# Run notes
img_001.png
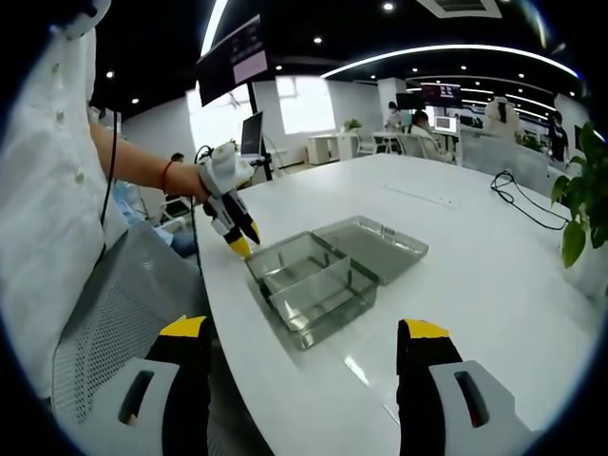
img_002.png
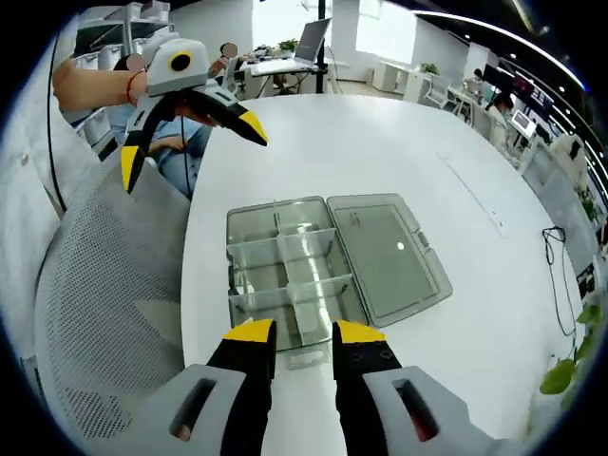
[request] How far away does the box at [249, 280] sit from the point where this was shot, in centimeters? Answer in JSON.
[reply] {"result_cm": 22.2}
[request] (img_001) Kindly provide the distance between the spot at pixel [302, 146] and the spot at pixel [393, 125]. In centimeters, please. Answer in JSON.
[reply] {"result_cm": 251.5}
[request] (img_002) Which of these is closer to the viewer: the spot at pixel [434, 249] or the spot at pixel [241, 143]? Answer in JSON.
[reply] {"result": "spot at pixel [434, 249]"}
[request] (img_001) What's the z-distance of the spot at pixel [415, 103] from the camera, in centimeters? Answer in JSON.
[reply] {"result_cm": 262.2}
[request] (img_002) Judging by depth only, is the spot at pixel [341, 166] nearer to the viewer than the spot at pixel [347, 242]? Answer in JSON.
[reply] {"result": false}
